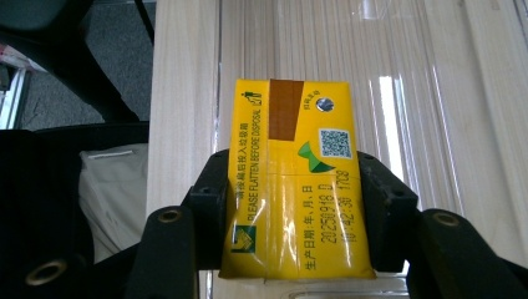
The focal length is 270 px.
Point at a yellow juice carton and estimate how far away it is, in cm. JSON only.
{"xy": [295, 239], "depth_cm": 6.5}
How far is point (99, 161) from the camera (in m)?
0.314
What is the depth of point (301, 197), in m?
0.069
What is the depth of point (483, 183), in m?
0.188
